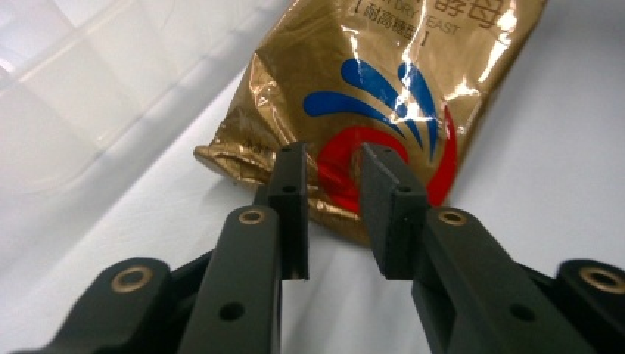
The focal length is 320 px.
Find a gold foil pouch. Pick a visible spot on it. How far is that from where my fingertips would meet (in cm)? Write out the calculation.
Where the fingertips would meet: pixel (341, 182), depth ≈ 11.2 cm
Gold foil pouch: pixel (378, 71), depth ≈ 10.5 cm
Ahead = object depth − fingertip depth = 10.5 − 11.2 = -0.7 cm
Right of the fingertips ≈ 1.2 cm
Down from the fingertips ≈ -3.7 cm
Total distance = √(ahead² + right² + down²) = √((-0.7)² + 1.2² + (-3.7)²) = 4.0 cm
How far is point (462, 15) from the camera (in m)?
0.111
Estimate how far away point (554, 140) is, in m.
0.146
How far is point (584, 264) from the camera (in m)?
0.061
